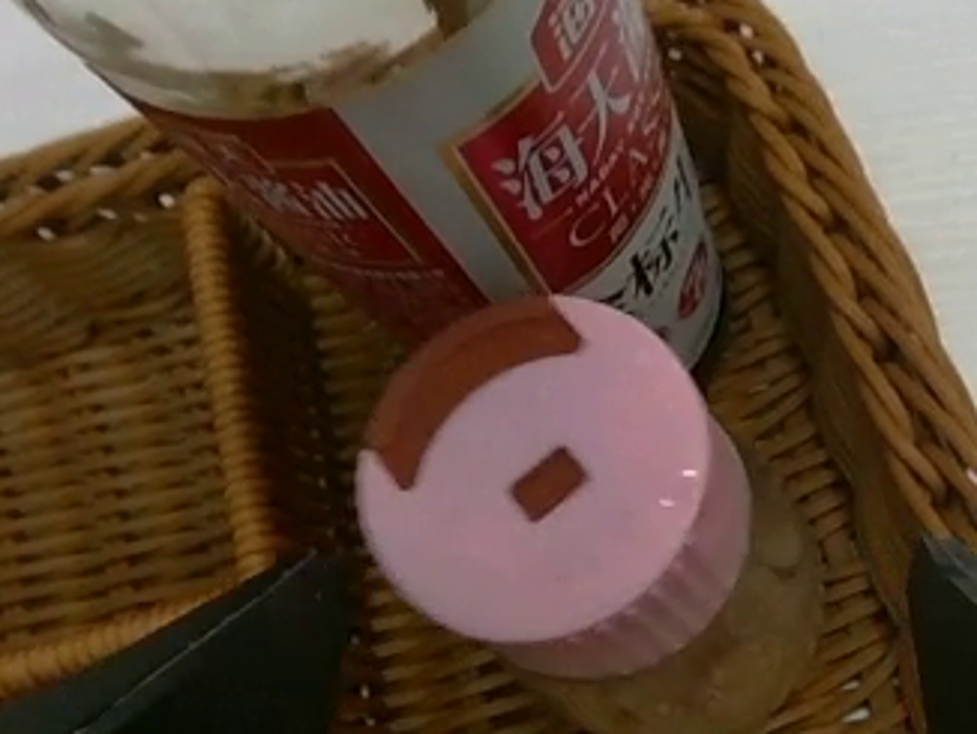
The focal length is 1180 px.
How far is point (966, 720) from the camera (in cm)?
12.4
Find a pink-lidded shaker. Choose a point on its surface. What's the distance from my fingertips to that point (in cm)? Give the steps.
Where the fingertips would meet: at (625, 574), depth ≈ 14.9 cm
Pink-lidded shaker: at (555, 501), depth ≈ 15.0 cm
Forward = object depth - fingertip depth = 15.0 - 14.9 = 0.1 cm
Right of the fingertips ≈ -0.9 cm
Down from the fingertips ≈ -0.9 cm
Total distance = √(forward² + right² + down²) = √(0.1² + (-0.9)² + (-0.9)²) = 1.3 cm
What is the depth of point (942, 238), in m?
0.279
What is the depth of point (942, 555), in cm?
13.7
